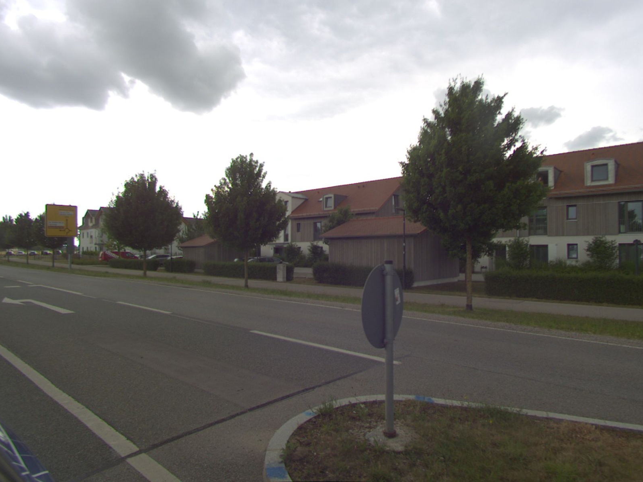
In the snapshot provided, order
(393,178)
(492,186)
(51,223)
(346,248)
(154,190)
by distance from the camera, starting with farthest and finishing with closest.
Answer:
(393,178), (51,223), (154,190), (346,248), (492,186)

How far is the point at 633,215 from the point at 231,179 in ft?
88.2

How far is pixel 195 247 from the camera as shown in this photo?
38301mm

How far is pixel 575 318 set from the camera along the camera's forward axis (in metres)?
10.1

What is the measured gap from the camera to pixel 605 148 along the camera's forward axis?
32140mm

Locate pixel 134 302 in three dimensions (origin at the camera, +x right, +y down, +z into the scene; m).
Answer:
(-5.17, 1.64, 11.12)

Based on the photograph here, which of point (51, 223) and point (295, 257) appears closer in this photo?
point (51, 223)

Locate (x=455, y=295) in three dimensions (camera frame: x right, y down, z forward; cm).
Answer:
(589, 232, 1750)

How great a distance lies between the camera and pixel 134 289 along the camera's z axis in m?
14.9

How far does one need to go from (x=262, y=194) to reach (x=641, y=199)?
25512 mm

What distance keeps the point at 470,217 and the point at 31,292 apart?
47.3 ft

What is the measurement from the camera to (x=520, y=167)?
1174 cm

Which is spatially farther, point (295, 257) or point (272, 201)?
point (295, 257)

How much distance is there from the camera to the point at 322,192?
5195cm

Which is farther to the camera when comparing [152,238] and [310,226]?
[310,226]

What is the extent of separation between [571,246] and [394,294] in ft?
63.5

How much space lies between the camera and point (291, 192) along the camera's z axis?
189 feet

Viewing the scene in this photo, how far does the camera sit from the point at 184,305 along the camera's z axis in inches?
416

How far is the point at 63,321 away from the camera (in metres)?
7.92

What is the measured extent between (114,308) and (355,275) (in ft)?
49.8

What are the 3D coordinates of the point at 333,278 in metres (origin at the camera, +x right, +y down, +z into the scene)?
(0.75, 2.18, 24.23)

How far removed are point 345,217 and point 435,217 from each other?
1695cm

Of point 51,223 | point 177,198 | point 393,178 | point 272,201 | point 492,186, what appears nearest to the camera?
point 492,186
